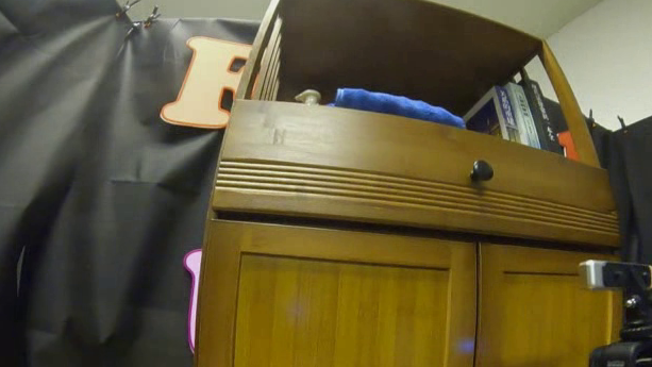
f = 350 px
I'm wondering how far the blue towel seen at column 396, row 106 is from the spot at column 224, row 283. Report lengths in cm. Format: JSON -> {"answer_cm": 30.3}
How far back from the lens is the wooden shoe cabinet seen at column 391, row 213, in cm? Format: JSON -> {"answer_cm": 31.8}
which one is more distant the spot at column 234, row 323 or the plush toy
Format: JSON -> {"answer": null}
